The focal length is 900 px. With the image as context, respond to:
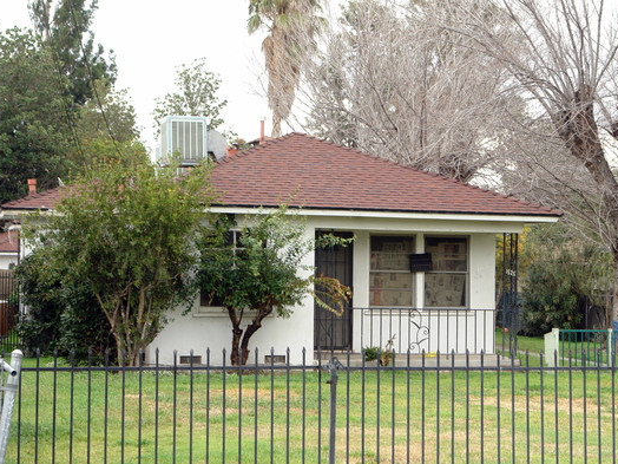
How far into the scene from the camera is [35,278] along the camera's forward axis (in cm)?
1727

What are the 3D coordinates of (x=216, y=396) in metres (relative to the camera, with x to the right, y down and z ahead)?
(-1.36, 2.40, 13.24)

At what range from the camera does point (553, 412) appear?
42.0 ft

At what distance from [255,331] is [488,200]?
5307 millimetres

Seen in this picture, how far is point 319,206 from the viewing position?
16.2 meters

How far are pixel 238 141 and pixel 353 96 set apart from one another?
1346 cm

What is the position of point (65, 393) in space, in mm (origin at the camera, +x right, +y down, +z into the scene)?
(-3579, 2374, 13294)

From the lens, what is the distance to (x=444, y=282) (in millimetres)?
17653

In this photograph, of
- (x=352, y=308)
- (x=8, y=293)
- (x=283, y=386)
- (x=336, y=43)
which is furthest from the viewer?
(x=336, y=43)

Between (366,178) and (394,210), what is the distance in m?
1.92

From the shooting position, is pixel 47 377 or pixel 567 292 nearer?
pixel 47 377

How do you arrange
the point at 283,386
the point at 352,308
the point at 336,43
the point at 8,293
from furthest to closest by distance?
1. the point at 336,43
2. the point at 8,293
3. the point at 352,308
4. the point at 283,386

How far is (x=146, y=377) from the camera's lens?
593 inches

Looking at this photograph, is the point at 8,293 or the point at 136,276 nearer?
the point at 136,276

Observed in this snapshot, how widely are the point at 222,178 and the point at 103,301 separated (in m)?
3.26

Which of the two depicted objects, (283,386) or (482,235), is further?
(482,235)

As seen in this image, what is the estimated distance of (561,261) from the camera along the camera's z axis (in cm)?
2691

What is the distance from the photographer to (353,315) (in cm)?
1731

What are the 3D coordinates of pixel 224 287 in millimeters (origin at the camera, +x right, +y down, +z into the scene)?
(-1425, 937, 15283)

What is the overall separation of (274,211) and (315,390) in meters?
3.23

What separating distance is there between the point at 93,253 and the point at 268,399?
3894 millimetres

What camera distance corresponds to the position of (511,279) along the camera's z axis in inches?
713

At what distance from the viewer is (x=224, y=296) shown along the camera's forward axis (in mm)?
15393
